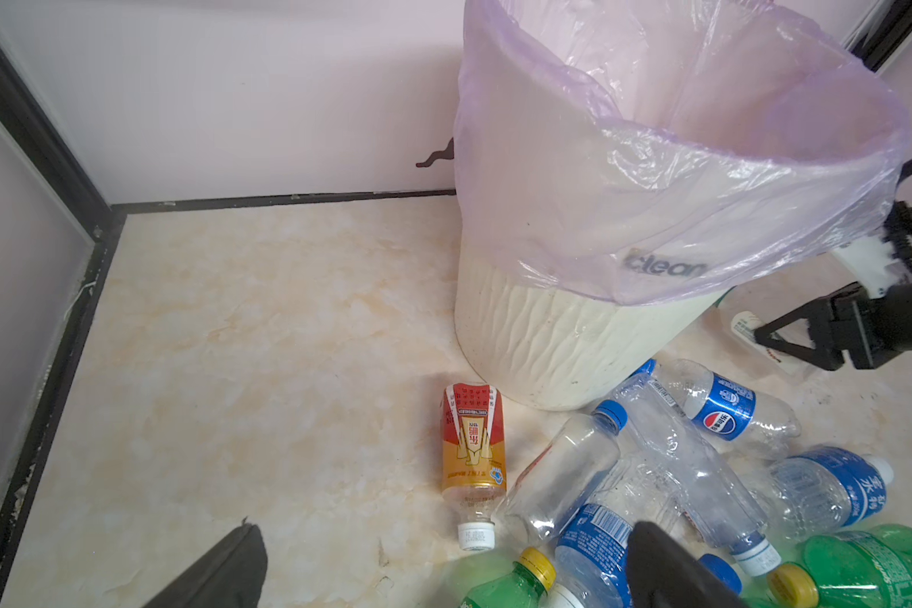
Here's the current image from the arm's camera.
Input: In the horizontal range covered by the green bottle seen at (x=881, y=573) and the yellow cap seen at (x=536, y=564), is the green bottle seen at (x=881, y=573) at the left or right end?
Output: Right
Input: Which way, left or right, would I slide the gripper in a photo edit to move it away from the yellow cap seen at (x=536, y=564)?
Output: Left
